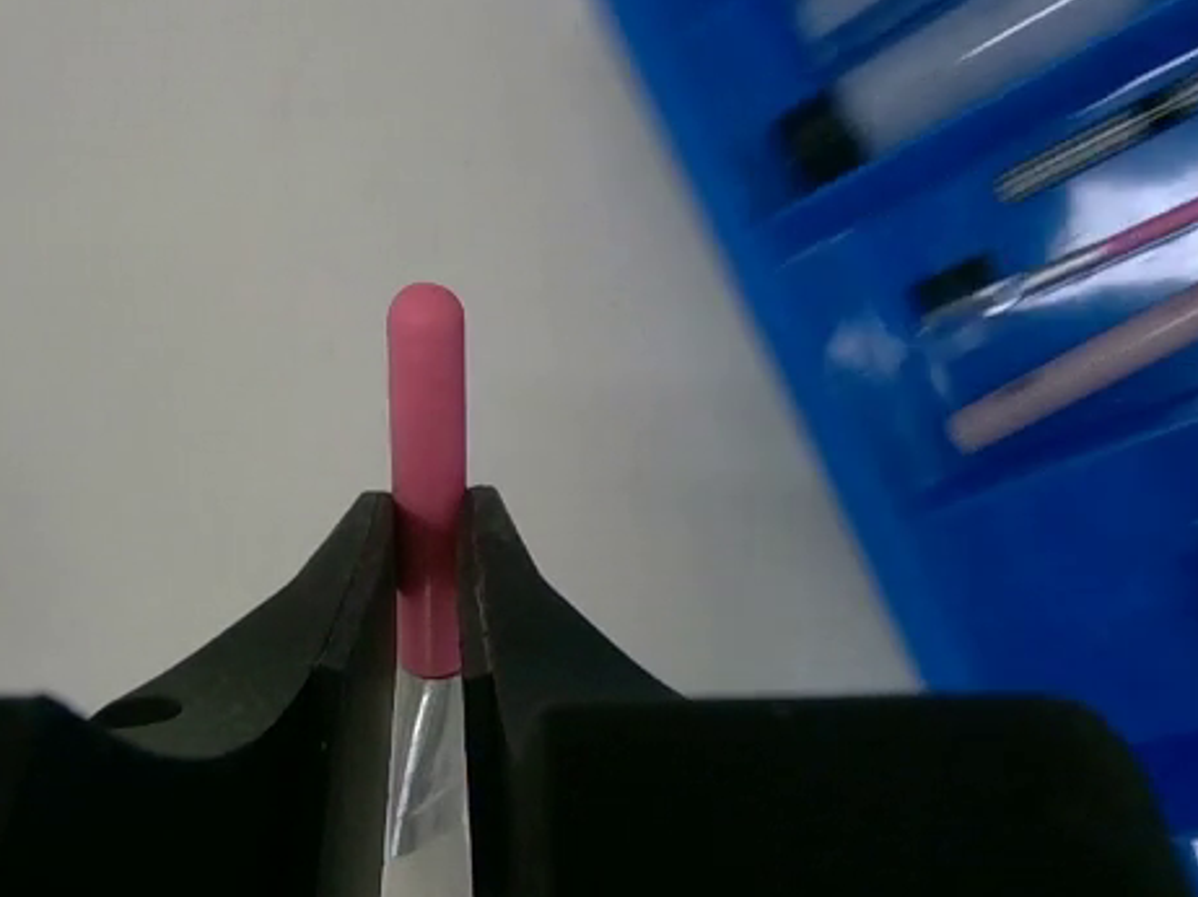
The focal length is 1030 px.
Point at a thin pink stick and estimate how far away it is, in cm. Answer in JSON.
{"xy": [426, 314], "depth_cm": 13.4}
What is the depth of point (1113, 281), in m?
0.266
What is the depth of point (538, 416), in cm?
36.4
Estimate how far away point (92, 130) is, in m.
0.482
